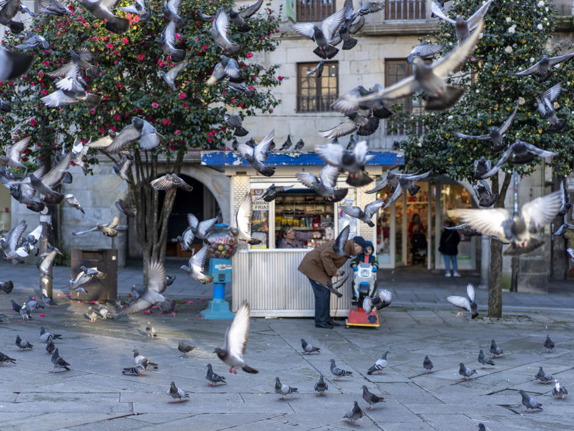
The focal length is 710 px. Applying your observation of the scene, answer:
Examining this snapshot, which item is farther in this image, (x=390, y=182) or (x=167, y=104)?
(x=167, y=104)

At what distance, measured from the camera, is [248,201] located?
1030 cm

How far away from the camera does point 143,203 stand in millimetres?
14228

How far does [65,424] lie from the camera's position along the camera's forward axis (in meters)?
5.93

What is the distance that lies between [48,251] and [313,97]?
924cm

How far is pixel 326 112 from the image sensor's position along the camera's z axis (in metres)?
18.8

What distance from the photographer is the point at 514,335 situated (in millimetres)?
10674

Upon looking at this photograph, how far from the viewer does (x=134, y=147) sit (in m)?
12.0

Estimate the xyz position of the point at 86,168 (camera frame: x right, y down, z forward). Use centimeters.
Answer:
(-341, -81, 1209)

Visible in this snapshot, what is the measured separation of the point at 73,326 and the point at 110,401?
13.9ft

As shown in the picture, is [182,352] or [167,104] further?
[167,104]

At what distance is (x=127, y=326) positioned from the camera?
35.4 feet

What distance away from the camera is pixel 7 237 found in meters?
11.1

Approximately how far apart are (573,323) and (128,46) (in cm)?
896

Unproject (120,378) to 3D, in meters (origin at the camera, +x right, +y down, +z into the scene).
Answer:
(-1.77, 1.72, 7.53)

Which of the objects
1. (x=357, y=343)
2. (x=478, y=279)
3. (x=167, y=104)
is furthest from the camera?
(x=478, y=279)

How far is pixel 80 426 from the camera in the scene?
5.91 meters

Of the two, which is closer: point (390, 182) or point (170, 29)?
point (390, 182)

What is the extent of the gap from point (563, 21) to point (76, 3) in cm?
1074

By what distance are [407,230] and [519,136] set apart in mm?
9810

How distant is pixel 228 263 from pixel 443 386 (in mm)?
5247

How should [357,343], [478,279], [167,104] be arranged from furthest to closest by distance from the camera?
[478,279] > [167,104] > [357,343]

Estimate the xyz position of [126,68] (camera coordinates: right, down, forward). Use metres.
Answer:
(-2.86, -2.63, 12.68)
